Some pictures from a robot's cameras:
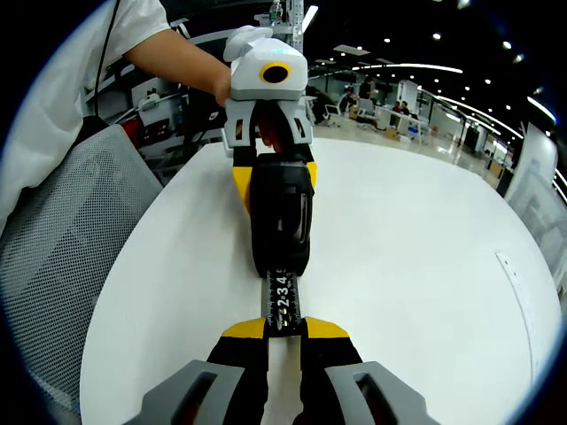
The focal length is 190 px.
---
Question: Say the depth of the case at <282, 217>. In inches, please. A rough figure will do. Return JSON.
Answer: {"answer_in": 5}

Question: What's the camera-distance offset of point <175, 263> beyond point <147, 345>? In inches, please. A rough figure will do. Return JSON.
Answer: {"answer_in": 3}

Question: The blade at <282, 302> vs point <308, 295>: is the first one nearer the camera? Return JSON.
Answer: {"answer": true}

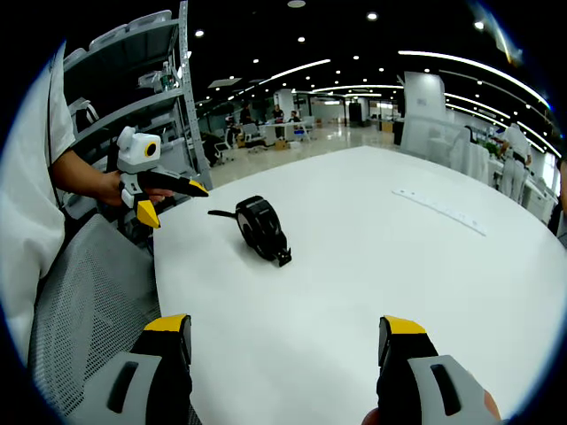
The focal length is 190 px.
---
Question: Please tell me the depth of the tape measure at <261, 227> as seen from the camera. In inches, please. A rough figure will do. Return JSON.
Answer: {"answer_in": 11}

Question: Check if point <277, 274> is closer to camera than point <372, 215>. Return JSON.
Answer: {"answer": true}

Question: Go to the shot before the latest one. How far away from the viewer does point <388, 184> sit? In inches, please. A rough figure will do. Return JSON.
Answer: {"answer_in": 12}

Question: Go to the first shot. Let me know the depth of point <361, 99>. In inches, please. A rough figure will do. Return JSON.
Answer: {"answer_in": 149}

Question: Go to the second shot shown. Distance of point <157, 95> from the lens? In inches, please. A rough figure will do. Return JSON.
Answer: {"answer_in": 25}

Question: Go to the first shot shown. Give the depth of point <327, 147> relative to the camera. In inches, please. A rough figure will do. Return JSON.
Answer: {"answer_in": 18}

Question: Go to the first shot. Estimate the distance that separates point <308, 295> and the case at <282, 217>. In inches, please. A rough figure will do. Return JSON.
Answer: {"answer_in": 3}

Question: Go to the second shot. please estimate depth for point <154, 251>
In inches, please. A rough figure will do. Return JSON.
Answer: {"answer_in": 14}

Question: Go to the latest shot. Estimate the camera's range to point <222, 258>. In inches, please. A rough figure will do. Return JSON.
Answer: {"answer_in": 12}

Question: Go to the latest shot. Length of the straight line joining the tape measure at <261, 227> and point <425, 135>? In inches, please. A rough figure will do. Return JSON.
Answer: {"answer_in": 43}

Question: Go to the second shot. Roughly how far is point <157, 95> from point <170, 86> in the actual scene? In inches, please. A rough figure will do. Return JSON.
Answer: {"answer_in": 4}

